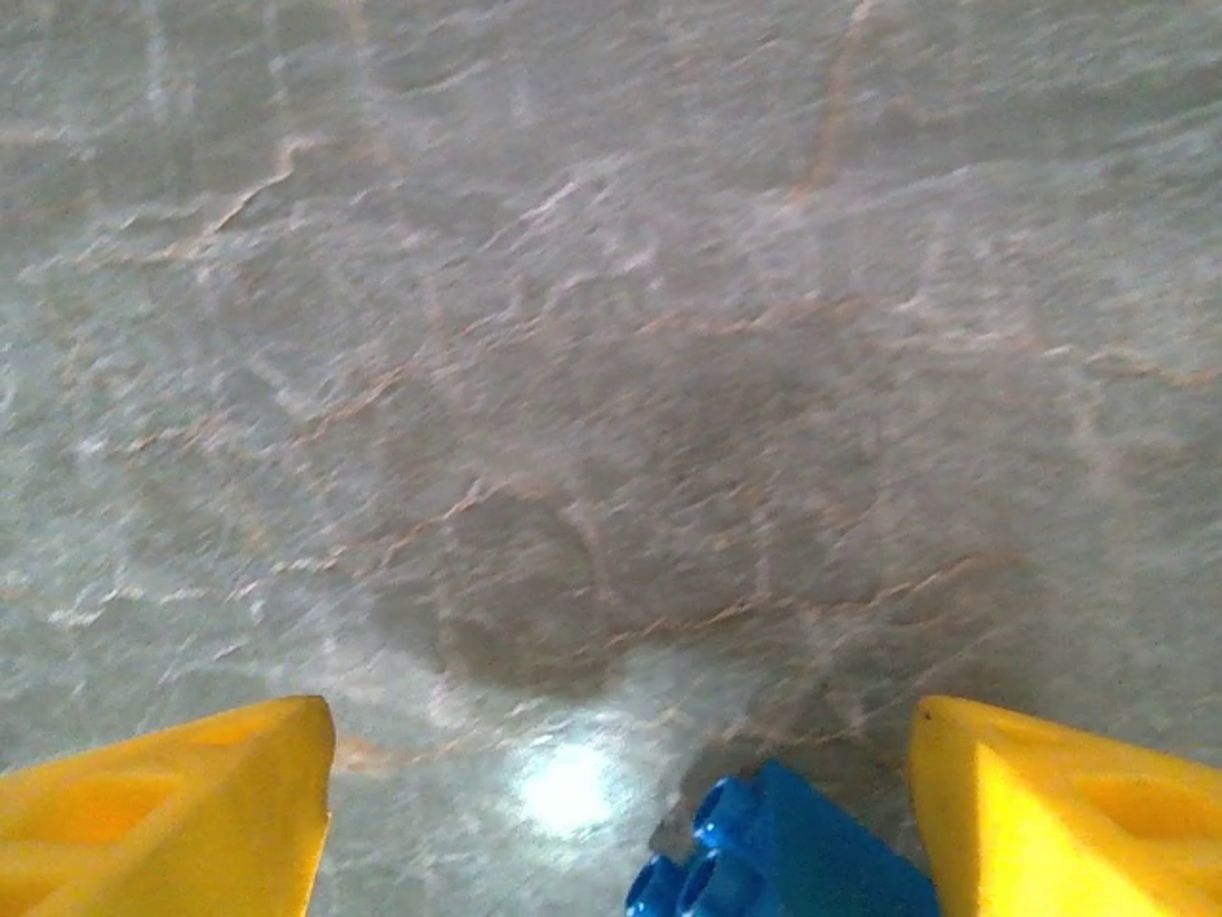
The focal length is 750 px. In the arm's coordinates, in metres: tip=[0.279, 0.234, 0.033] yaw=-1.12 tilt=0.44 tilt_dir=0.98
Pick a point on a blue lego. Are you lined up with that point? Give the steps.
Blue lego: at (778, 851)
Going straight down, the gripper lands at: (648, 681)
Error right in the picture ≈ 0.020 m
Error up in the picture ≈ -0.012 m
Picture right, in the arm's axes = (cos(yaw), sin(yaw)) = (cos(-1.12), sin(-1.12)) = (0.436, -0.900)
Picture up, in the arm's axes = (-sin(yaw), cos(yaw)) = (0.900, 0.436)
Move = error right * picture right + error up * picture up = 0.020 * (0.436, -0.900) + (-0.012) * (0.900, 0.436) = (-0.002, -0.023) m
Target = tip + move = (0.279, 0.234) + (-0.002, -0.023) = (0.277, 0.211) m
Distance to move = sqrt((-0.002)^2 + (-0.023)^2) = 0.023 m
Lined up (within 0.02 m)? 0.023 >= 0.02, so no
